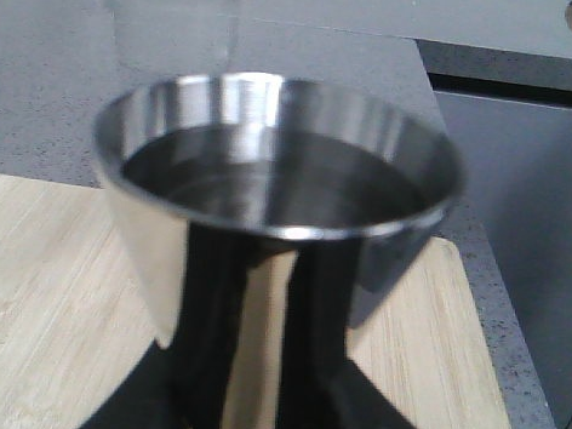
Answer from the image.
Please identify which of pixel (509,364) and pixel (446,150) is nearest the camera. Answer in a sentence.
The nearer to the camera, of pixel (509,364) and pixel (446,150), is pixel (446,150).
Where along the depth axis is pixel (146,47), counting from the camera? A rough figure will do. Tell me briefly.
The camera depth at pixel (146,47) is 60 centimetres.
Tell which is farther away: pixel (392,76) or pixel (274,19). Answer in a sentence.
Of pixel (392,76) and pixel (274,19), the one with the larger depth is pixel (274,19).
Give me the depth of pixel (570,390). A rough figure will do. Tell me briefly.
Judging by eye, pixel (570,390) is 102 centimetres from the camera.
